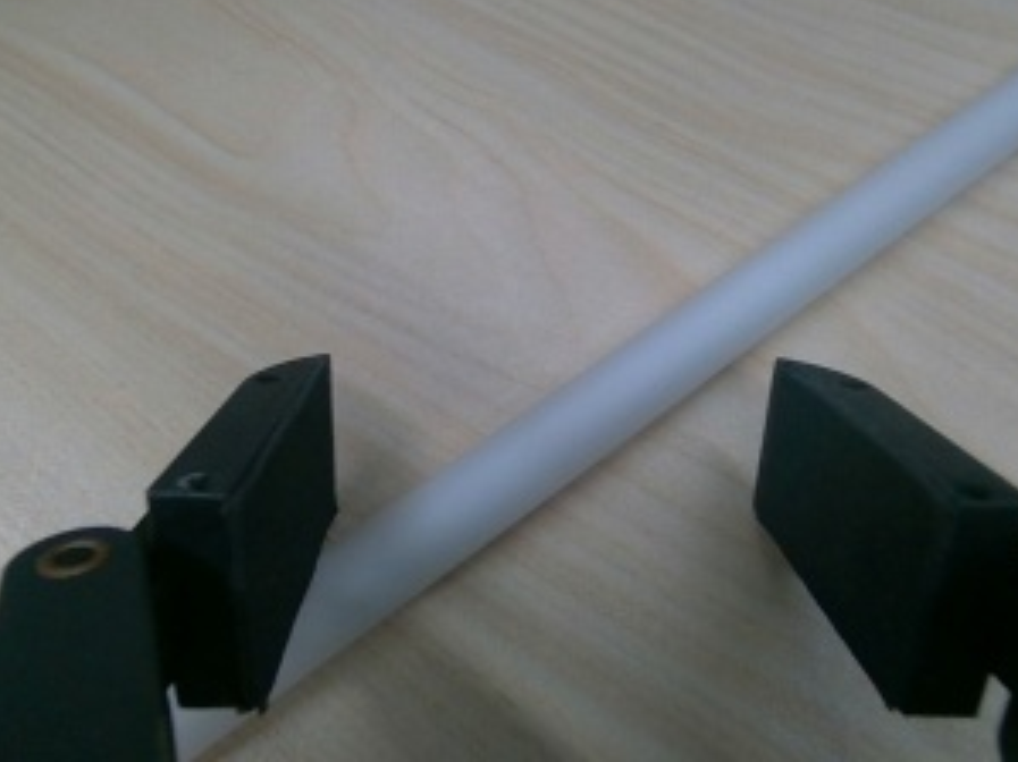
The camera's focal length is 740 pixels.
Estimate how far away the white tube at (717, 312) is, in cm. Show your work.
Real span ~ 1.2 cm
Opposite edges: (701, 290), (745, 350)
Span in pixels = sqrt((745 - 701)**2 + (350 - 290)**2) = 74 px
Depth = focal length * real span / span in pixels = 740 * 1.2 / 74 = 12.0 cm
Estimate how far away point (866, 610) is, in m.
0.073
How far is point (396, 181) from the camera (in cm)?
13.5
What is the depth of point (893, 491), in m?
0.068
